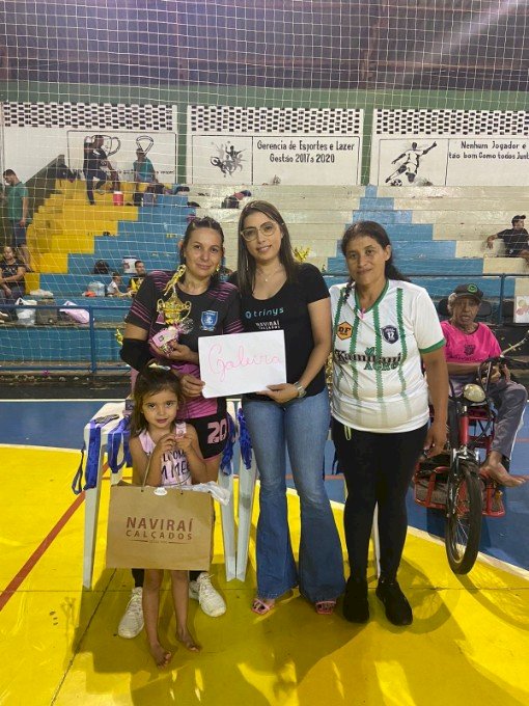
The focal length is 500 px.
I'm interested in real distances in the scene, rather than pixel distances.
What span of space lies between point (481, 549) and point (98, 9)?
9.42 m

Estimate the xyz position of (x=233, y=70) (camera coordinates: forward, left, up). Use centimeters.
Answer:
(889, 55, 507)

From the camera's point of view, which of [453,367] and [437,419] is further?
[453,367]

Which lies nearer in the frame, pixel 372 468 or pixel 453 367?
pixel 372 468

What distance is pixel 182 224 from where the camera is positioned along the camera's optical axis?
27.7 feet

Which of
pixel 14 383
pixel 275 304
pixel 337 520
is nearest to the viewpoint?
pixel 275 304

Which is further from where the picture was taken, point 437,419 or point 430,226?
point 430,226

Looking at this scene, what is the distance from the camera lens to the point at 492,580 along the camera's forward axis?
2418 millimetres

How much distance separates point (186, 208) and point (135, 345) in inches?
279

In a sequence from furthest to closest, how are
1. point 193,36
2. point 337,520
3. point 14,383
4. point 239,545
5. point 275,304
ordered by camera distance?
point 193,36 > point 14,383 > point 337,520 > point 239,545 > point 275,304

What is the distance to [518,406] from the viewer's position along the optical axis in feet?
9.67

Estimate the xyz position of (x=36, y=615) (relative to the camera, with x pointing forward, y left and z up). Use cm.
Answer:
(218, 100, -115)

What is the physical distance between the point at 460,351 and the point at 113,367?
5.05m

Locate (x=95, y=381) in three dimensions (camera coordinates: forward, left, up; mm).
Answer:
(6277, 2135, -361)

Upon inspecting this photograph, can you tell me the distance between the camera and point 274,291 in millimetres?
1955

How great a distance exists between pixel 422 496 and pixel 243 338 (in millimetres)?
1754

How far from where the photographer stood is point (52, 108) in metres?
8.64

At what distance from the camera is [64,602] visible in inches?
89.4

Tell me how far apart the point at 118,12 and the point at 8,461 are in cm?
749

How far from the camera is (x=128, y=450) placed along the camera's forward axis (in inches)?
93.9

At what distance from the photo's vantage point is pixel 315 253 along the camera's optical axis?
8.77 meters

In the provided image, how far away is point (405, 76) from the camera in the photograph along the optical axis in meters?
9.20

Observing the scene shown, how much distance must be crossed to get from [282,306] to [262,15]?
330 inches
